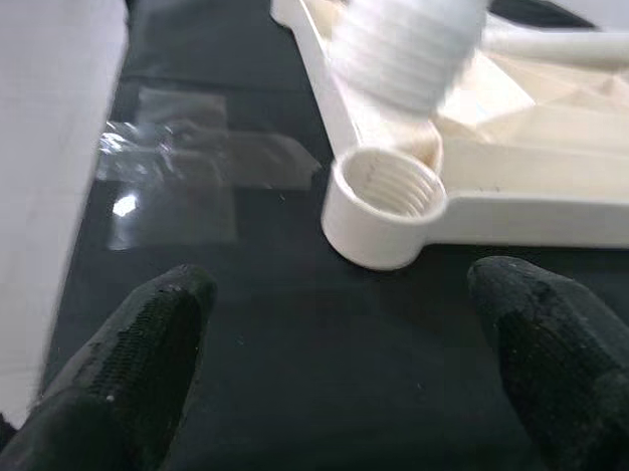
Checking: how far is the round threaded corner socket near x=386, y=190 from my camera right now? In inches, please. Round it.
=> about 9 inches
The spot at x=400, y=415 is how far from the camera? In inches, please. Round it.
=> about 7 inches
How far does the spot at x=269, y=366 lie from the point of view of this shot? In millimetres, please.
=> about 186 millimetres
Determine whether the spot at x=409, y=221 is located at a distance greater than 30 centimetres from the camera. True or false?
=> false
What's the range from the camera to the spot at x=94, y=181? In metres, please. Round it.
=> about 0.24 metres
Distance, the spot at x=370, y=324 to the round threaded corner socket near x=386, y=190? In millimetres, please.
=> about 77 millimetres
